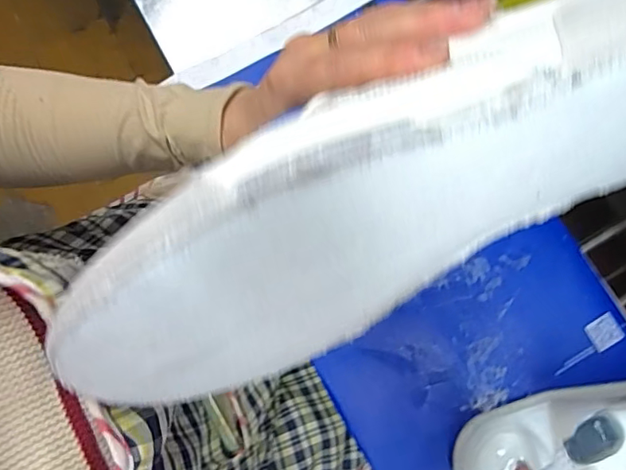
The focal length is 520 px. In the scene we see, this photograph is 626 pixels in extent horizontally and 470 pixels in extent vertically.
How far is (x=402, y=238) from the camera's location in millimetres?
187

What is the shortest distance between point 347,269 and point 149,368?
0.082 m

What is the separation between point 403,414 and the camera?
450 millimetres

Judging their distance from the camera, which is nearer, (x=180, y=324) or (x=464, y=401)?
(x=180, y=324)

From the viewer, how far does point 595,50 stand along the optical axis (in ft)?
0.553

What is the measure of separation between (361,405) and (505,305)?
0.518 feet

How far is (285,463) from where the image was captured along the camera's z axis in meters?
0.479

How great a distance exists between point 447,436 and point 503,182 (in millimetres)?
320

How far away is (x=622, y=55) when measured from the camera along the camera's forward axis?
0.553 ft

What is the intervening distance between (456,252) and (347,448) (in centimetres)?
36.7

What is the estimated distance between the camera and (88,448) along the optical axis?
24.8 cm

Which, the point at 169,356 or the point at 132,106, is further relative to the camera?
the point at 132,106

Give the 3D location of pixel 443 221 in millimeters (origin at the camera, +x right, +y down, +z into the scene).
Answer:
(50, -5, 190)

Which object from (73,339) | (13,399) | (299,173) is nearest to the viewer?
(299,173)

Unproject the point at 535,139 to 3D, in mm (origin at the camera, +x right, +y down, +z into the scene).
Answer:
(81, -34, 179)

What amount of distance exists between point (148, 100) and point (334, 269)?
0.629 feet

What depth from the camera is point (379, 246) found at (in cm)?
18.5

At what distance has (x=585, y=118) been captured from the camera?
178 mm

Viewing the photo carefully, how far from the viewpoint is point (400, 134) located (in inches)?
6.35

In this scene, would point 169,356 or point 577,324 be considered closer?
point 169,356

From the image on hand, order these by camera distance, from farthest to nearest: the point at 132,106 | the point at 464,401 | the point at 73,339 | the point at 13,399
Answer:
the point at 464,401, the point at 132,106, the point at 13,399, the point at 73,339

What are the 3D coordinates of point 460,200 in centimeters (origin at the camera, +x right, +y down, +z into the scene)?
(5.5, -1.3, 18.6)

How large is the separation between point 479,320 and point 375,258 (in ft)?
0.994
